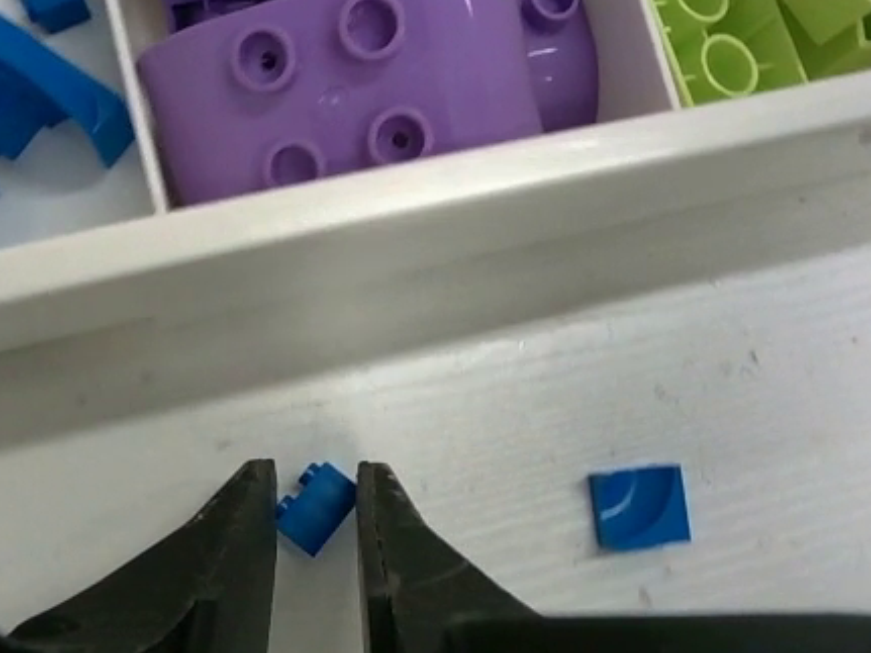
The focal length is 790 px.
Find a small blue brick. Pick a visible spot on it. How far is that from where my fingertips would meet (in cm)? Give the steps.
Where the fingertips would meet: pixel (329, 479), depth: about 14.9 cm
Small blue brick: pixel (641, 504), depth: about 16.0 cm
Ahead = object depth - fingertip depth = 16.0 - 14.9 = 1.1 cm
Right of the fingertips: about 6.3 cm
Down from the fingertips: about 0.6 cm
Total distance = sqrt(ahead^2 + right^2 + down^2) = sqrt(1.1^2 + 6.3^2 + 0.6^2) = 6.4 cm
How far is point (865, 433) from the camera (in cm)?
17.3
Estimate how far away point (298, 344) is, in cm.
16.2
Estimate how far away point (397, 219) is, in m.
0.105
